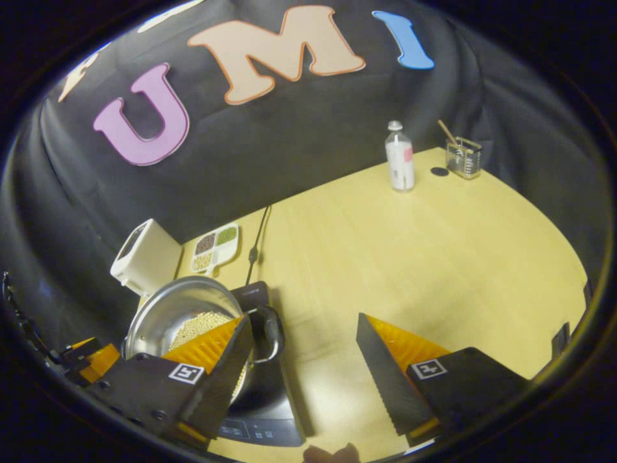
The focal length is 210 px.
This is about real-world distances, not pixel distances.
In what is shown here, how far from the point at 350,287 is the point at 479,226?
1.019ft

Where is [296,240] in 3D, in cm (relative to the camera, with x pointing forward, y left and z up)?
(47.5, 2.7, -2.4)

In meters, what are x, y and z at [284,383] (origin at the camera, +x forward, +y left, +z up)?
(0.196, 0.029, -0.222)

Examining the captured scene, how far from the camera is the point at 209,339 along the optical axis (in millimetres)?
100

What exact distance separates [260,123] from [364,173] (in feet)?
1.137

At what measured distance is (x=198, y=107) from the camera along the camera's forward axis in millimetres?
356

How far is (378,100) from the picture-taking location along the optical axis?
437 mm

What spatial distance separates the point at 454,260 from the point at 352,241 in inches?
8.30

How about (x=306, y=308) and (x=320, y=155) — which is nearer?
(x=306, y=308)

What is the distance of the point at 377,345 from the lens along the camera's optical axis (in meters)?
0.105

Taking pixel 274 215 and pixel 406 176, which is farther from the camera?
pixel 274 215

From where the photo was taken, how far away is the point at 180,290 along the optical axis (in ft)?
0.908

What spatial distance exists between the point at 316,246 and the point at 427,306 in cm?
26.4

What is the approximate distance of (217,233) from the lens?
56.3 cm

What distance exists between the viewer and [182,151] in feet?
1.403

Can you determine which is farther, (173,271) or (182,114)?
(173,271)

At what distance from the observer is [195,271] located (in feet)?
1.539
